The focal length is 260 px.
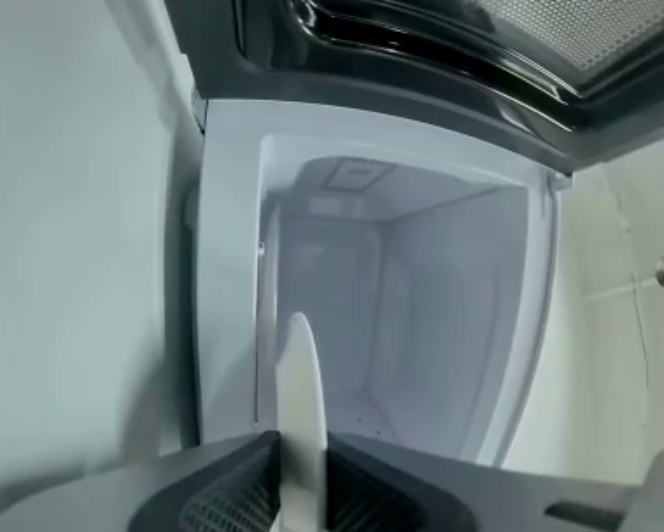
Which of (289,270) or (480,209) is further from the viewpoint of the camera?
(289,270)

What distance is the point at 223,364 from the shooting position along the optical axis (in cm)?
12.9

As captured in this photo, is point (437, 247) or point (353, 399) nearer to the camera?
point (437, 247)

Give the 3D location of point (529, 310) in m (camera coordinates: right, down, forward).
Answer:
(0.142, 0.027, 0.169)

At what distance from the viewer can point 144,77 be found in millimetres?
83

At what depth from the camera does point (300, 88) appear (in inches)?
4.57

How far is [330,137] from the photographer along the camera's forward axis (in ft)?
0.464

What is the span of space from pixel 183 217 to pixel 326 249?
27.6 cm

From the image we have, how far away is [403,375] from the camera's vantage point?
1.008ft

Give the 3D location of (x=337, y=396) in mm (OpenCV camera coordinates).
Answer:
(12, 193, 366)

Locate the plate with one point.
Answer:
[300, 401]

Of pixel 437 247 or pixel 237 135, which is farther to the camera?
pixel 437 247

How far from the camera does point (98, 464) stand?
5.8 centimetres

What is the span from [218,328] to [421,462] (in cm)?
11.1

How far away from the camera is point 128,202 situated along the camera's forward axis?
87mm

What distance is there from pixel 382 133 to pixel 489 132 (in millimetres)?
60

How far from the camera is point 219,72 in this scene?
0.334 feet

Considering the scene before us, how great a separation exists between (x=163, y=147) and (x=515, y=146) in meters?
0.192
